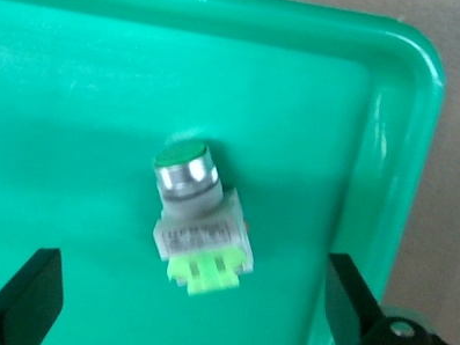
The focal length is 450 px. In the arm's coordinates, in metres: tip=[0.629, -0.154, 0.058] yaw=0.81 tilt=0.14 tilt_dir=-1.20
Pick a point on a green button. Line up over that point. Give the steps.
Green button: pixel (196, 219)
Spot straight below the gripper: (202, 237)
Offset right in the picture: about -0.003 m
Offset up in the picture: about 0.007 m
Picture right, in the arm's axes = (cos(yaw), sin(yaw)) = (cos(0.81), sin(0.81)) = (0.689, 0.724)
Picture up, in the arm's axes = (-sin(yaw), cos(yaw)) = (-0.724, 0.689)
Move = offset right * picture right + offset up * picture up = -0.003 * (0.689, 0.724) + 0.007 * (-0.724, 0.689) = (-0.007, 0.003) m
Target = tip + move = (0.629, -0.154) + (-0.007, 0.003) = (0.622, -0.151) m
Length of the move = sqrt((-0.007)^2 + 0.003^2) = 0.008 m
Lined up already (within 0.02 m)? 0.008 < 0.02, so yes
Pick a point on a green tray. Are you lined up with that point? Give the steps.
Green tray: pixel (21, 82)
Spot straight below the gripper: (202, 237)
Offset right in the picture: about -0.087 m
Offset up in the picture: about 0.064 m
Picture right, in the arm's axes = (cos(yaw), sin(yaw)) = (cos(0.81), sin(0.81)) = (0.689, 0.724)
Picture up, in the arm's axes = (-sin(yaw), cos(yaw)) = (-0.724, 0.689)
Move = offset right * picture right + offset up * picture up = -0.087 * (0.689, 0.724) + 0.064 * (-0.724, 0.689) = (-0.106, -0.019) m
Target = tip + move = (0.629, -0.154) + (-0.106, -0.019) = (0.523, -0.173) m
Length of the move = sqrt((-0.106)^2 + (-0.019)^2) = 0.108 m
Lined up (within 0.02 m)? 0.108 >= 0.02, so no
